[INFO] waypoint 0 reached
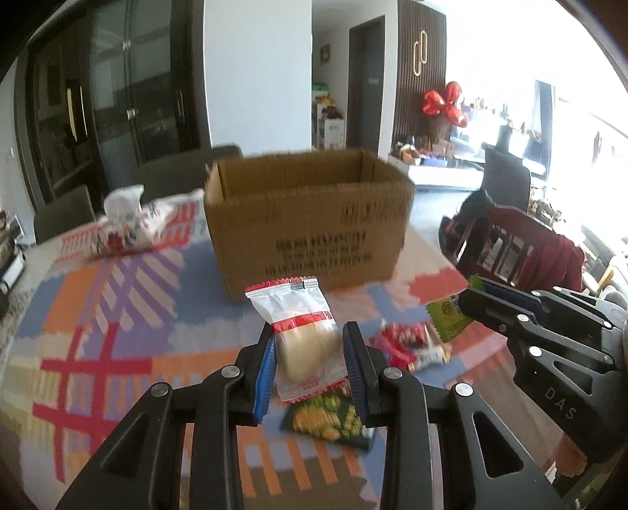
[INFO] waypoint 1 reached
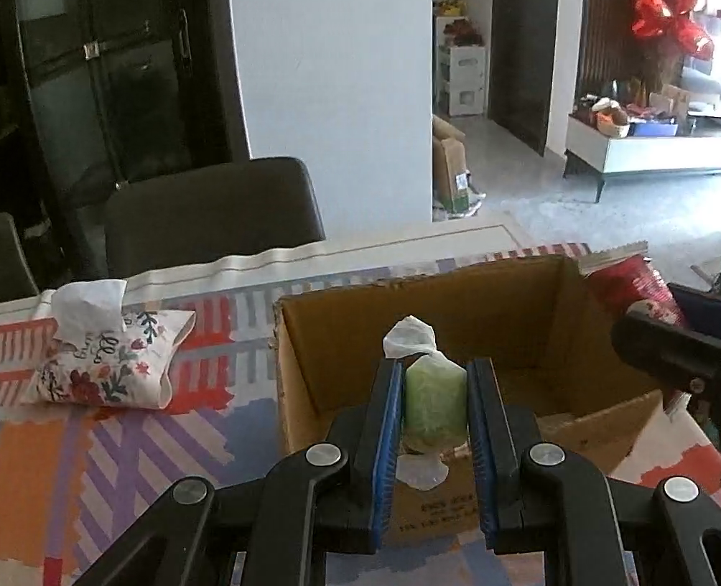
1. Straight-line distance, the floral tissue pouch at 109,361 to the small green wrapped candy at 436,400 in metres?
0.425
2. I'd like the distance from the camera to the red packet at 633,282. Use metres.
0.126
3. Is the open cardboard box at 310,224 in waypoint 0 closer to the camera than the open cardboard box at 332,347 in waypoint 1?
yes
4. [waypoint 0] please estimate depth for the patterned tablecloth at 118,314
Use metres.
0.280
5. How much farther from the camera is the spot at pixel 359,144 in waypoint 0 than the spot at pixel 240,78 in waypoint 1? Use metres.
1.896
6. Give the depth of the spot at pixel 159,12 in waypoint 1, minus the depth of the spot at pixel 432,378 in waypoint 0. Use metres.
0.841
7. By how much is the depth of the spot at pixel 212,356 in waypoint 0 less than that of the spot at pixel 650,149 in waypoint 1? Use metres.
1.675
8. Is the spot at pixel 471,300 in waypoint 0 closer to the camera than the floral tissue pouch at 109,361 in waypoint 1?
yes
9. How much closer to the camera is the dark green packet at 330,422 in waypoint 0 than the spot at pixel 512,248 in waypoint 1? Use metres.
0.420
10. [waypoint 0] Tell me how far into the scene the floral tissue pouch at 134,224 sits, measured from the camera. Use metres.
0.376
